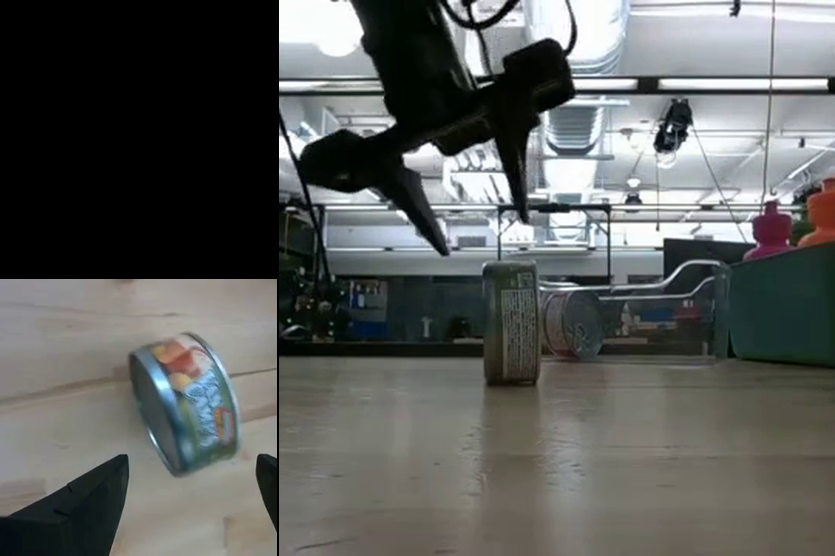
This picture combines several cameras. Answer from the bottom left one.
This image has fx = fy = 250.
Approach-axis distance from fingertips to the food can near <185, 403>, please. 17 millimeters.
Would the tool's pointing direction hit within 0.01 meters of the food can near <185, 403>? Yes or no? No
